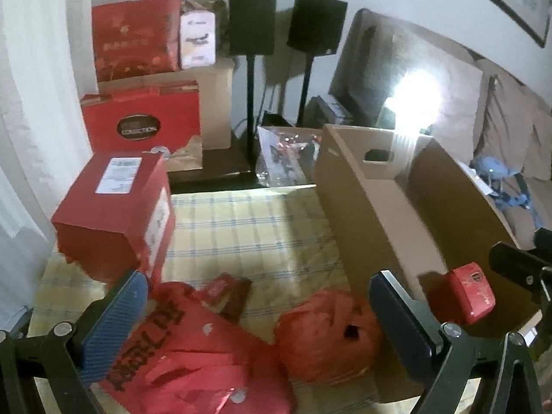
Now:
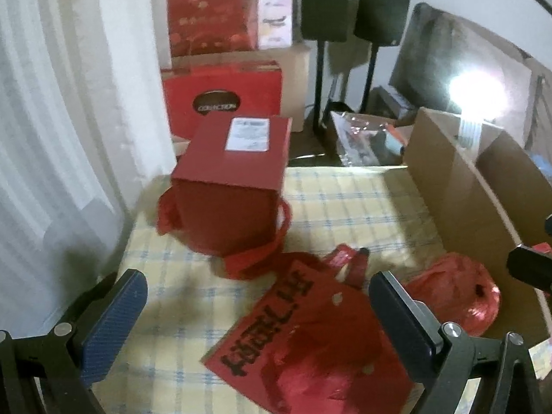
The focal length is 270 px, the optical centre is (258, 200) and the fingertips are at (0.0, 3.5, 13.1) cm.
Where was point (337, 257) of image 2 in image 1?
[216, 287]
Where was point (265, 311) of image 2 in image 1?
[142, 336]
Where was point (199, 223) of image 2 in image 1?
[84, 257]
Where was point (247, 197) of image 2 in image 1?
[106, 239]
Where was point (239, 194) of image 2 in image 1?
[100, 237]
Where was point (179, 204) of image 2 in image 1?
[64, 242]
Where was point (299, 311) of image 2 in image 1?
[171, 338]
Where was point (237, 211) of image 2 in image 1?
[105, 250]
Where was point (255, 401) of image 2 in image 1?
out of view
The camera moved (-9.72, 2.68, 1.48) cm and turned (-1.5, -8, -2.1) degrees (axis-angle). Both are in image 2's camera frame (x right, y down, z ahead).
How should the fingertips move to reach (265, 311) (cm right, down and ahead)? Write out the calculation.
In image 1: (142, 336)
Lens distortion: too large to triangulate
Depth by eye ≈ 23.9 cm
Right of the camera ≈ 0.7 cm
Down from the camera ≈ 10.5 cm
From the fingertips = (right, down, depth) - fingertips = (0.7, 10.5, 23.9) - (0.0, 3.5, 13.1) = (0.7, 7.0, 10.8) cm
Between the fingers? no
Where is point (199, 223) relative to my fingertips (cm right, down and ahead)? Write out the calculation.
In image 1: (84, 257)
Lens distortion: too large to triangulate
Depth by eye ≈ 25.2 cm
Right of the camera = (x - centre x) · depth / focal length = (199 - 258) · 25.2 / 270 = -5.5 cm
Down from the camera = (y - centre y) · depth / focal length = (223 - 200) · 25.2 / 270 = 2.1 cm
From the fingertips = (right, down, depth) - fingertips = (-5.5, 2.1, 25.2) - (0.0, 3.5, 13.1) = (-5.5, -1.4, 12.1) cm
Between the fingers? no
